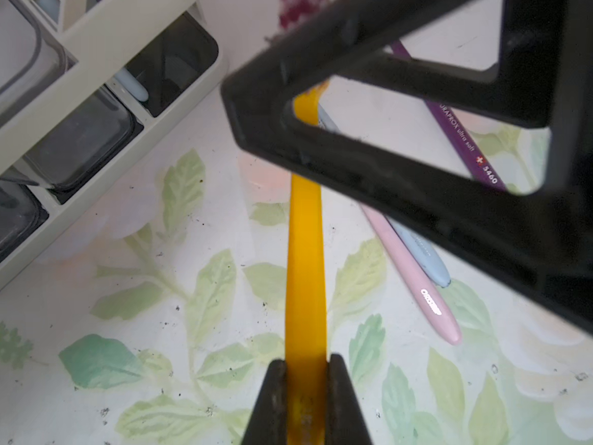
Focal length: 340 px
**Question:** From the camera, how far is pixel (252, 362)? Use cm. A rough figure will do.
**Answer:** Approximately 24 cm.

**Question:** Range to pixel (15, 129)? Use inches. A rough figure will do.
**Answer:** Around 6 in.

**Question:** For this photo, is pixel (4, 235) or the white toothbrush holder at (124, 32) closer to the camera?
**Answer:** The white toothbrush holder at (124, 32) is nearer.

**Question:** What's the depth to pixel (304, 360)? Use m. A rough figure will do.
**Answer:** 0.09 m or so.

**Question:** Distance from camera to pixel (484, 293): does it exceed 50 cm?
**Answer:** Nope.

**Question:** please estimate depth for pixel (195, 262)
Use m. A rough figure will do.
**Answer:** Close to 0.24 m.

